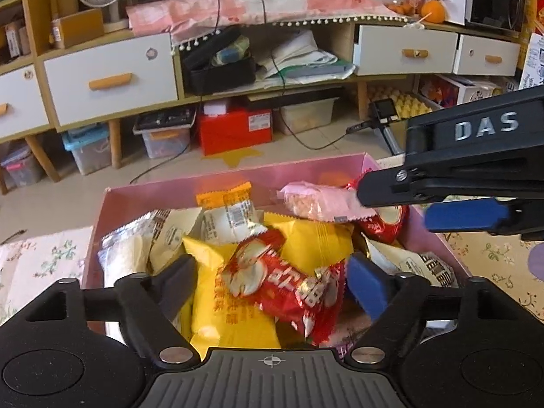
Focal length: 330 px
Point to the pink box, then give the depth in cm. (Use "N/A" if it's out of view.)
(x=228, y=176), 28.9 cm

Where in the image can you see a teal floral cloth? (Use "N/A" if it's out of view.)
N/A

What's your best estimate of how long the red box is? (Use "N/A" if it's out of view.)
Around 22.9 cm.

